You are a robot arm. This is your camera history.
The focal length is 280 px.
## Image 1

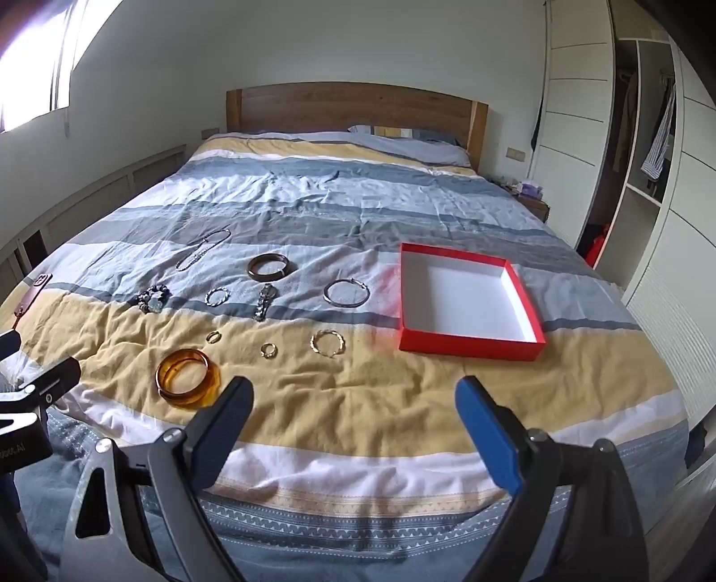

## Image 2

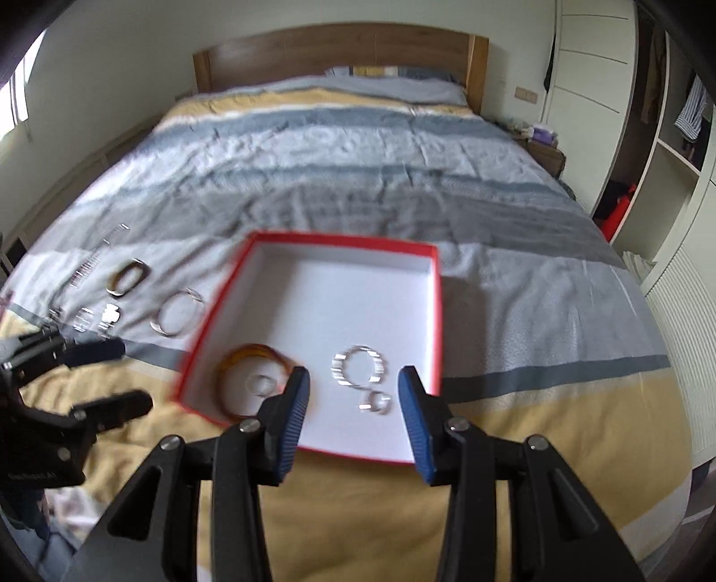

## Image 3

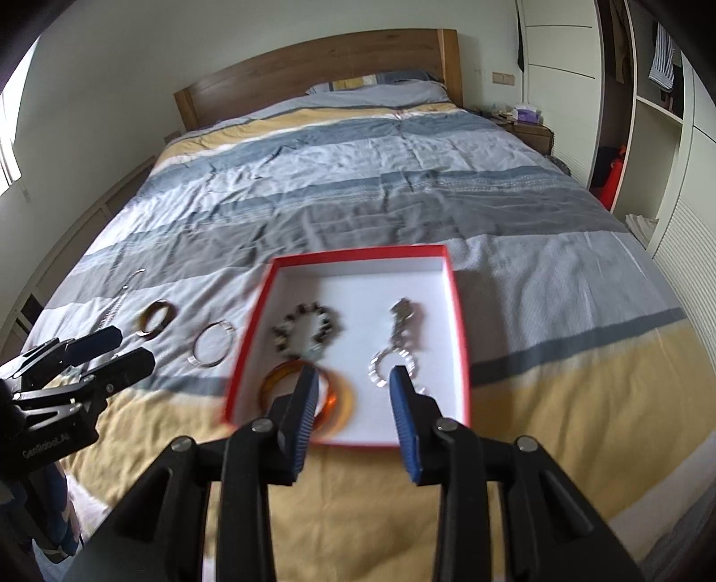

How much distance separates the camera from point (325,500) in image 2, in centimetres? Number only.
17
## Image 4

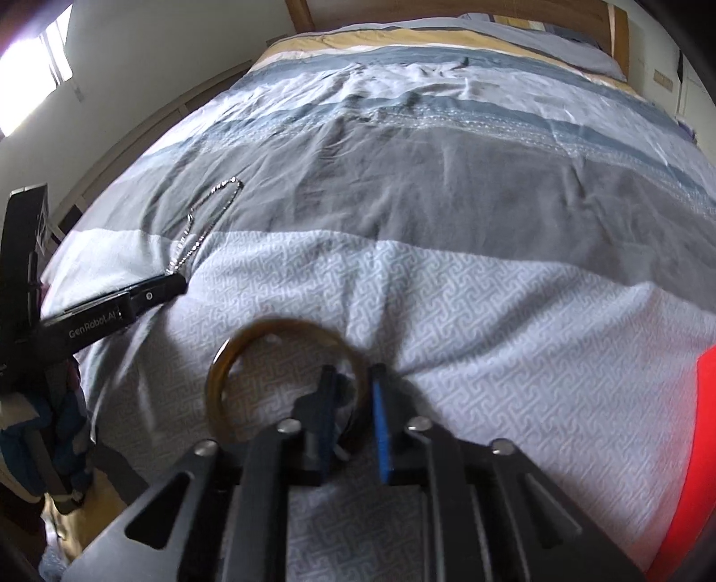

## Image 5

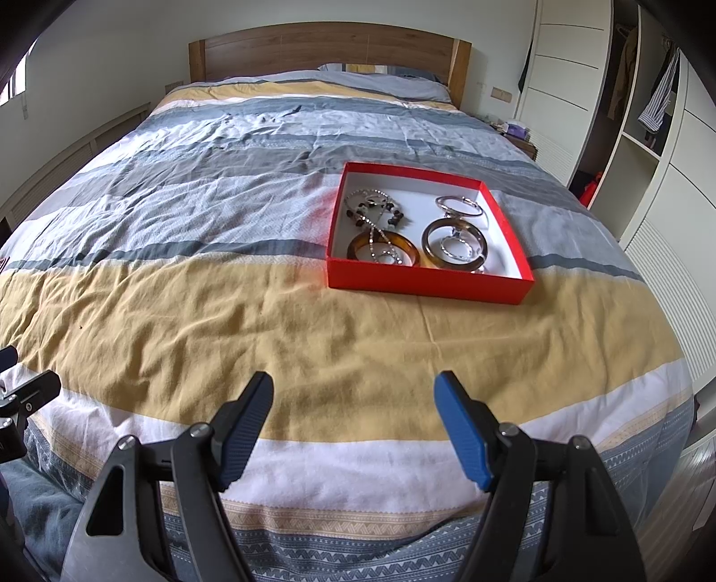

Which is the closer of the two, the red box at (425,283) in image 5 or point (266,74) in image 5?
red box at (425,283) in image 5
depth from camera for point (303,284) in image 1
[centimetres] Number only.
42
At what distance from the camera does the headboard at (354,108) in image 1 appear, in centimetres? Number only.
152
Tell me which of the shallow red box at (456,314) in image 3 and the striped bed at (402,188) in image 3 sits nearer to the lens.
shallow red box
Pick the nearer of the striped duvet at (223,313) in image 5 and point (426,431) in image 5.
point (426,431) in image 5
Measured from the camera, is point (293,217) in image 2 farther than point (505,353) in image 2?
yes
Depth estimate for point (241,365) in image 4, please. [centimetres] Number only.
12
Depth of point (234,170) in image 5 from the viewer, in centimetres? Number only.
41
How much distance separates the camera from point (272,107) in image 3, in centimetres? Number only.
116
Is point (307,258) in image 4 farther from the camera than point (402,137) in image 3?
no
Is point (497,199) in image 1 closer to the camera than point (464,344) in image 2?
no
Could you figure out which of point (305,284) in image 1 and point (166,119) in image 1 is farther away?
point (166,119) in image 1
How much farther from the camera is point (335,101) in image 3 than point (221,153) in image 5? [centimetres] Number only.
66
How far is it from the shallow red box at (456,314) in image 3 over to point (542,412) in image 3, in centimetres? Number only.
12
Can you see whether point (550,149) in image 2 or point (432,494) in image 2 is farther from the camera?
point (550,149) in image 2
